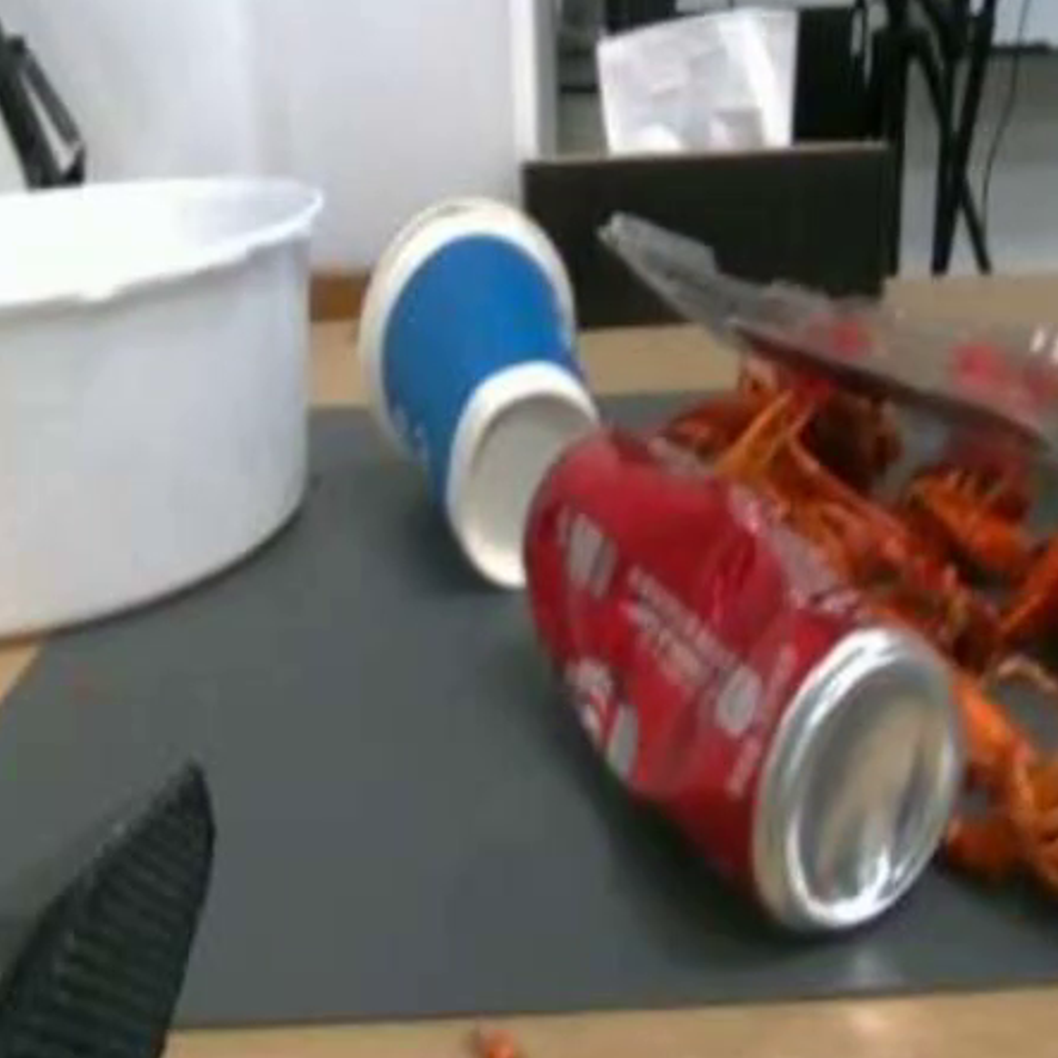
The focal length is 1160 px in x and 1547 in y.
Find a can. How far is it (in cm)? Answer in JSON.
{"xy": [777, 715], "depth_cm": 23.8}
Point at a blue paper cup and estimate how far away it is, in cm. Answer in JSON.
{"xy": [466, 321], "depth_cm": 42.2}
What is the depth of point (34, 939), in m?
0.088
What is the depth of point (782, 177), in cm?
71.4
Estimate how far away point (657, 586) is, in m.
0.300
